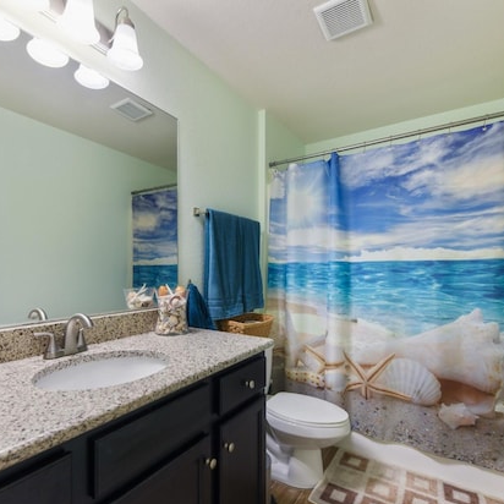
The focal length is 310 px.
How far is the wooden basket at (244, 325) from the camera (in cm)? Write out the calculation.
Endpoints: (217, 321), (271, 329)
True size ≈ 31.0 cm
Size in the image = √((271 − 217)² + (329 − 321)²) = 55 px
Distance = focal length × true size / size in the image = 310 × 31.0 / 55 = 174.7 cm
